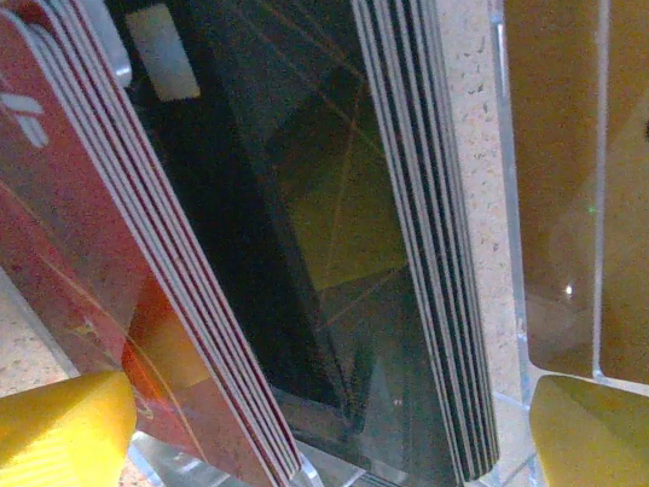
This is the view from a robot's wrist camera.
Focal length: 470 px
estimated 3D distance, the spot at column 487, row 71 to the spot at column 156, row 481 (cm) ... 16.7
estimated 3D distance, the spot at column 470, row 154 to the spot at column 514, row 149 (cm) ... 10.6
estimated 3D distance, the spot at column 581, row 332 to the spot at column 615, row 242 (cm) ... 1.9
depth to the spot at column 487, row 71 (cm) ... 16.4
